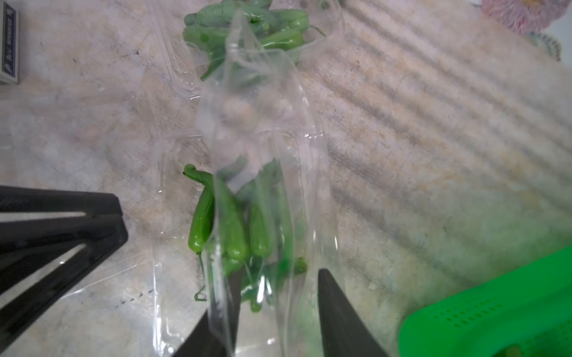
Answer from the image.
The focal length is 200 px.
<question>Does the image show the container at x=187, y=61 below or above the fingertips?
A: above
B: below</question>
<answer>A: above</answer>
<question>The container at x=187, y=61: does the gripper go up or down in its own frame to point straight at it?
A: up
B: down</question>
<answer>A: up</answer>
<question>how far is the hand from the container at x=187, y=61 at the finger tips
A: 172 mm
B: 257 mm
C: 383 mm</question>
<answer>B: 257 mm</answer>
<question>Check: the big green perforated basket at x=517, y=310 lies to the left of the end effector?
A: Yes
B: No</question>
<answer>B: No</answer>
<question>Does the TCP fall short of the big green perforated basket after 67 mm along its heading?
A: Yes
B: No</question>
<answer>B: No</answer>
